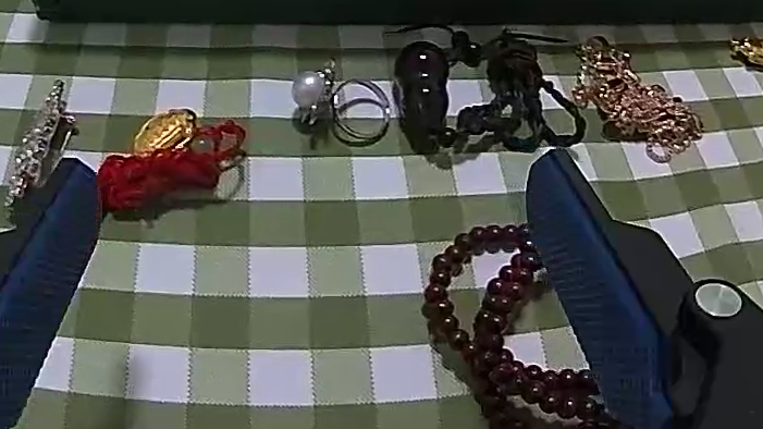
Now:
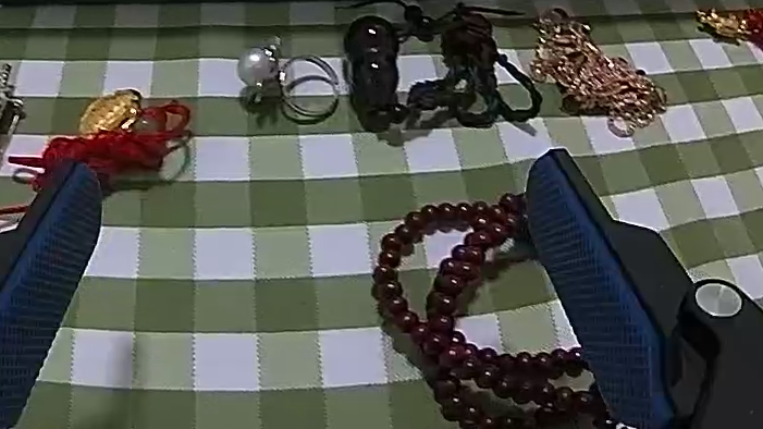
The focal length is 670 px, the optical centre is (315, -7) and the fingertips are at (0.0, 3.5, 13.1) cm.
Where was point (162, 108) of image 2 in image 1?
[217, 128]
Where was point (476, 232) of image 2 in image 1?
[523, 253]
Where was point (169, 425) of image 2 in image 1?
out of view
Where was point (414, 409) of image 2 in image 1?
[461, 424]
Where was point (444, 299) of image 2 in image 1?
[493, 318]
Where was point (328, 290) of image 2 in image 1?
[379, 308]
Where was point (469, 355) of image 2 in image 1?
[517, 372]
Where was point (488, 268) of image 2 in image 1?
[533, 288]
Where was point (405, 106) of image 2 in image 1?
[454, 130]
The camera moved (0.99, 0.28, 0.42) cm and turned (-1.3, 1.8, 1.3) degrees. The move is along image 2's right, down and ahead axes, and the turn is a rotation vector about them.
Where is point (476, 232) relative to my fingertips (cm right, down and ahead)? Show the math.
In image 1: (523, 253)
Lens distortion: too large to triangulate
Depth by eye ≈ 15.5 cm
Right of the camera ≈ 4.0 cm
Down from the camera ≈ 5.9 cm
Offset = (right, down, depth) − fingertips = (4.0, 5.9, 15.5) − (0.0, 3.5, 13.1) = (4.0, 2.4, 2.4) cm
Between the fingers? no
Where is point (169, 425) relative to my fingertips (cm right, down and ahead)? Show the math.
In image 1: out of view, so can't triangulate
Depth by eye ≈ 12.2 cm
Right of the camera ≈ -3.2 cm
Down from the camera ≈ 9.5 cm
Offset = (right, down, depth) − fingertips = (-3.2, 9.5, 12.2) − (0.0, 3.5, 13.1) = (-3.2, 6.0, -0.9) cm
Between the fingers? no
